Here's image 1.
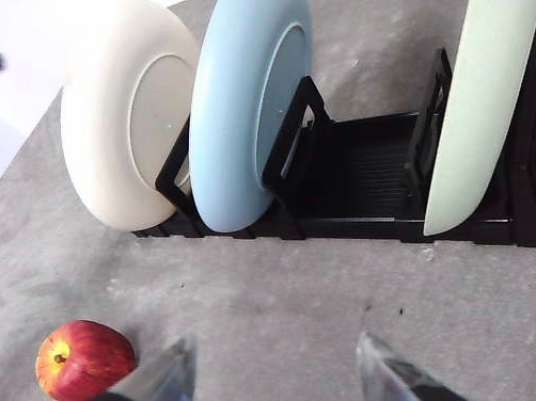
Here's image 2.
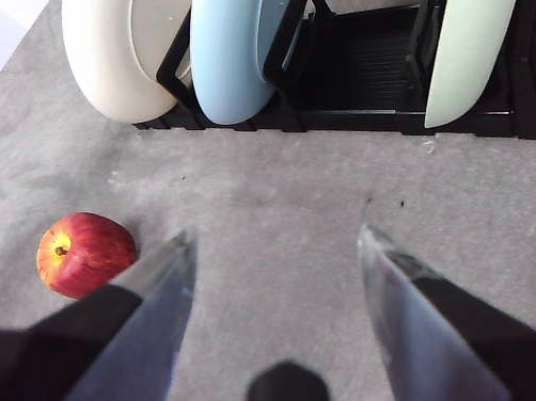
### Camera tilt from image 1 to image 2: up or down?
down

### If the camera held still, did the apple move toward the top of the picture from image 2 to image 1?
no

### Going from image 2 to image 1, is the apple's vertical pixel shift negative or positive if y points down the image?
positive

